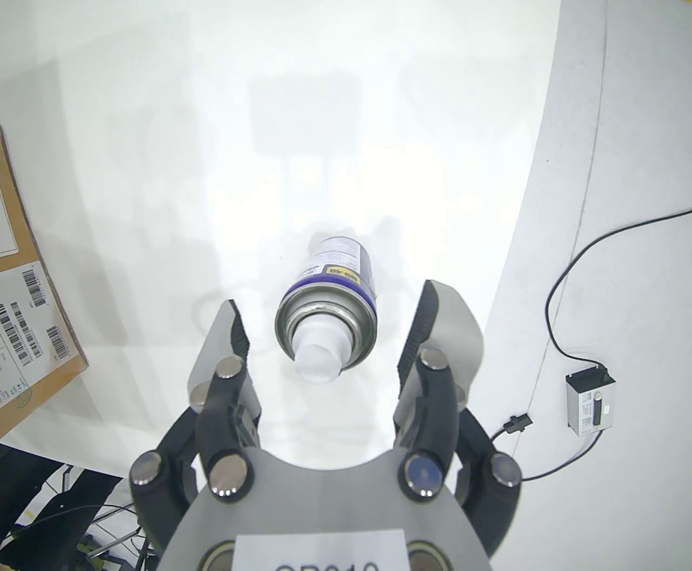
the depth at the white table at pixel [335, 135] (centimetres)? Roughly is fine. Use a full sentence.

The camera is separated from the white table at pixel [335, 135] by 16 centimeters.

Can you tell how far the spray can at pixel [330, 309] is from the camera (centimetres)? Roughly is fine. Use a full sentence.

The spray can at pixel [330, 309] has a depth from the camera of 9 centimeters.

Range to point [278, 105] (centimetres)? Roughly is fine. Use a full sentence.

From the look of it, point [278, 105] is 16 centimeters from the camera.

